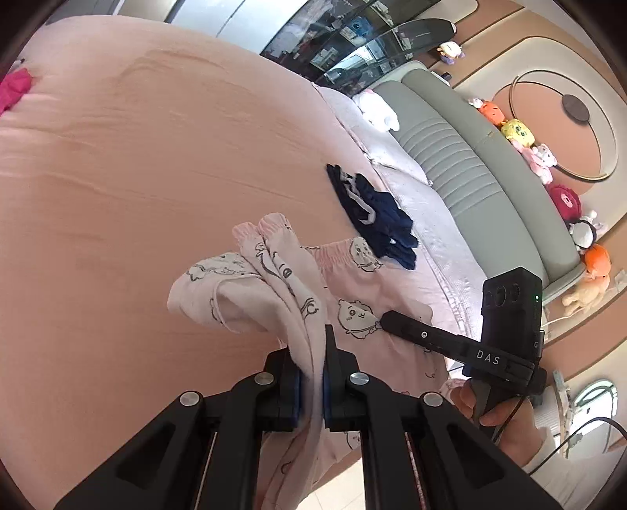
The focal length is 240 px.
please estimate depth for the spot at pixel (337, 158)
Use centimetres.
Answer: It's about 56.1 cm away.
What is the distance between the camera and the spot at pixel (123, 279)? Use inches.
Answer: It's 5.5 in away.
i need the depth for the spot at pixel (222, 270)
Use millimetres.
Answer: That's 112 mm.
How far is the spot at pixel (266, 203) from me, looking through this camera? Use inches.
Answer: Close to 11.7 in.
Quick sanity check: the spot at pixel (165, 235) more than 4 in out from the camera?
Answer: yes
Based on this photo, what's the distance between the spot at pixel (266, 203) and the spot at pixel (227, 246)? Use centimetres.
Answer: It comes to 9.7 cm.
